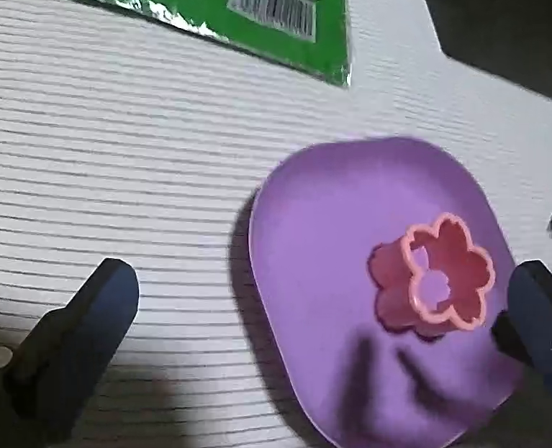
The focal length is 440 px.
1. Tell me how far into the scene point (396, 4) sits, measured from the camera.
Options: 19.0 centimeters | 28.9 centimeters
28.9 centimeters
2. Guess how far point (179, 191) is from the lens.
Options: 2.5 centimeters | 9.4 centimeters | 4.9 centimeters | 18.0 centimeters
18.0 centimeters
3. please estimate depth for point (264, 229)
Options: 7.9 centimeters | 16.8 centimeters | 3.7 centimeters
16.8 centimeters
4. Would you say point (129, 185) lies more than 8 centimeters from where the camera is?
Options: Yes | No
Yes
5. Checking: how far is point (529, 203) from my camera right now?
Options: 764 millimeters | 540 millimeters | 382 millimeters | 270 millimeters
270 millimeters
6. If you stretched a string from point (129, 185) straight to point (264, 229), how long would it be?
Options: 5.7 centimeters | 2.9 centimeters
5.7 centimeters
